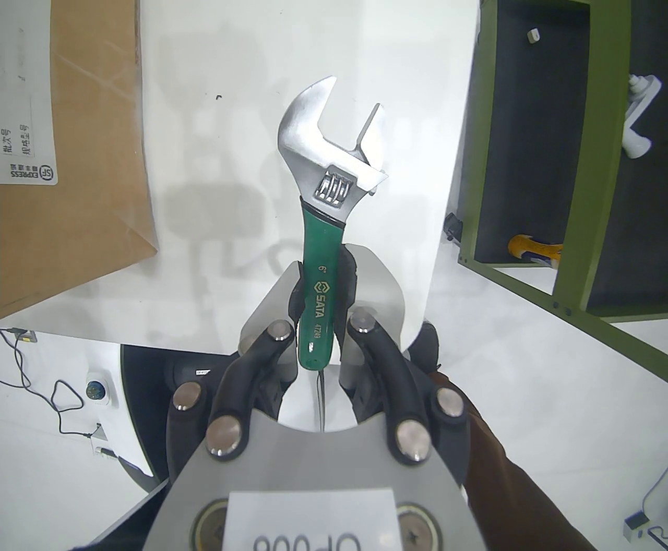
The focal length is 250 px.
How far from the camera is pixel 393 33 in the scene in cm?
14.7

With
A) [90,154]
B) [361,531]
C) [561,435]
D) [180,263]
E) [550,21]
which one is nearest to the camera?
[361,531]

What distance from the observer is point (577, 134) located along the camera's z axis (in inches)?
22.63

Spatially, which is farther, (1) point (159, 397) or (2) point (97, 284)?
(1) point (159, 397)

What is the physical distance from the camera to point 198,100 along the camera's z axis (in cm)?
16.4

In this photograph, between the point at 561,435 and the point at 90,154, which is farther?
the point at 561,435

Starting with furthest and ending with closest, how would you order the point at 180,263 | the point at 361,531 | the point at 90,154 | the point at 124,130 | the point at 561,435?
1. the point at 561,435
2. the point at 180,263
3. the point at 124,130
4. the point at 90,154
5. the point at 361,531

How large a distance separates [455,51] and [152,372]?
815mm

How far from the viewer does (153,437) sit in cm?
63.1

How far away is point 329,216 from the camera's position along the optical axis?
4.44 inches

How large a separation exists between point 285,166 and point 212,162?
52 mm

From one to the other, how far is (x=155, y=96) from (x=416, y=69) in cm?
17.4

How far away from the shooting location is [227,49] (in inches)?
6.05

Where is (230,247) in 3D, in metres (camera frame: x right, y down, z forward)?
(-0.073, -0.015, 0.195)

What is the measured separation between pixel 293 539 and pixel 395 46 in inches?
8.76

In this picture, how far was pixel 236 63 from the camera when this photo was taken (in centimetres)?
15.6

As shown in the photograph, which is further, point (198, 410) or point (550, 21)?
point (550, 21)

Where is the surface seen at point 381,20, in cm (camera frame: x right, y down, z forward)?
(3.5, -15.4, 14.6)

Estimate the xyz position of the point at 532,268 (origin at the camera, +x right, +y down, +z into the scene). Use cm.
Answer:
(67.6, 0.8, 77.9)

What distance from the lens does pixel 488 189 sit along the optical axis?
24.17 inches

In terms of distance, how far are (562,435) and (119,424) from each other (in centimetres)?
167.5

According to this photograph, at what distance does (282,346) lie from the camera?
0.08 metres

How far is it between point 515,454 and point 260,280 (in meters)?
1.48
